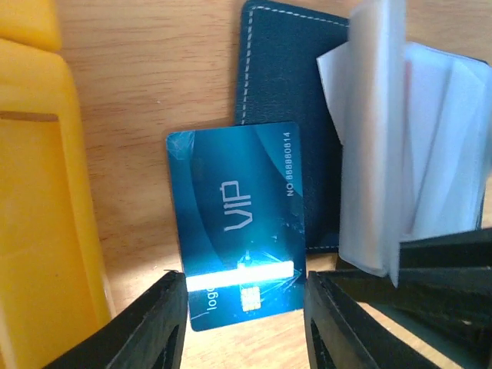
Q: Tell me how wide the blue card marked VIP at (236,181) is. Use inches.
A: ~2.1 in
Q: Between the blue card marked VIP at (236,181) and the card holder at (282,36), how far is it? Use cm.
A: ~6.3 cm
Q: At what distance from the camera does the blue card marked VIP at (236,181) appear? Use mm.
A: ~121 mm
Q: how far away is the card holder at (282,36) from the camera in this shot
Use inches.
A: ~4.9 in
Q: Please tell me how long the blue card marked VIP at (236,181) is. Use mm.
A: ~84 mm
